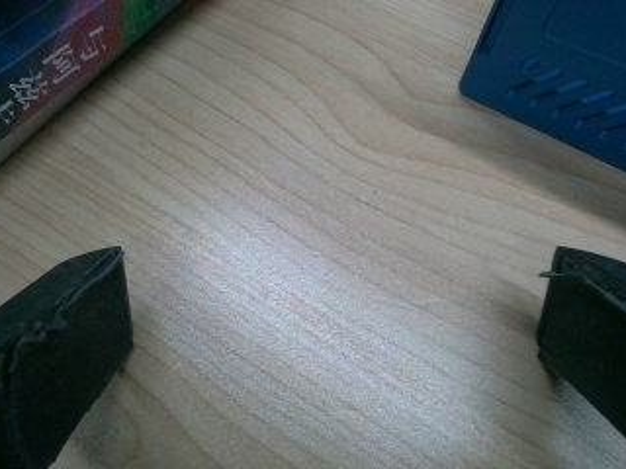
Question: Which is at less depth: the spot at pixel <319, 26> or the spot at pixel <38, 65>?
A) the spot at pixel <38, 65> B) the spot at pixel <319, 26>
Answer: A

Question: Kindly provide the distance between the spot at pixel <233, 294> and the spot at pixel <267, 339>.
Answer: 14 millimetres

Question: How far off is the spot at pixel <284, 135> from whoever took this picture?
A) 229 millimetres B) 428 millimetres C) 123 millimetres D) 66 millimetres
Answer: C

